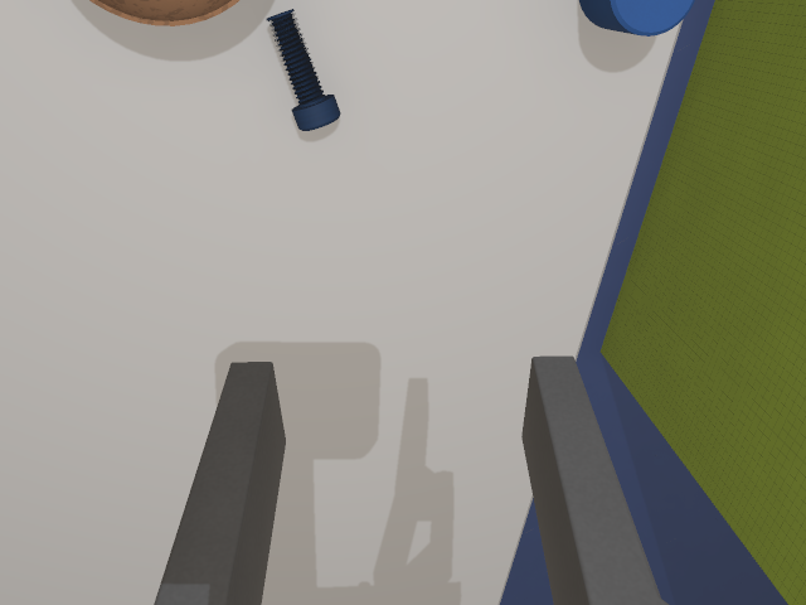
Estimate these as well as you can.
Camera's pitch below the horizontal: 65°
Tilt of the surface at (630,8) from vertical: 90°
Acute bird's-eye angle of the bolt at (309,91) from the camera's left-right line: 72°
